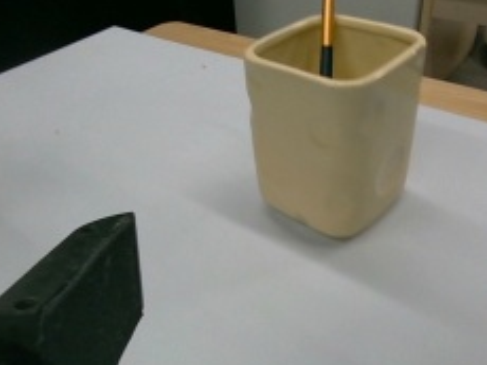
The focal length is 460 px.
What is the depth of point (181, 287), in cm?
26.8
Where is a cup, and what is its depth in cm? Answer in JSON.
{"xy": [337, 124], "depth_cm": 22.9}
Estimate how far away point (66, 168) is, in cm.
37.2
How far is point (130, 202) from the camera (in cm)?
33.2
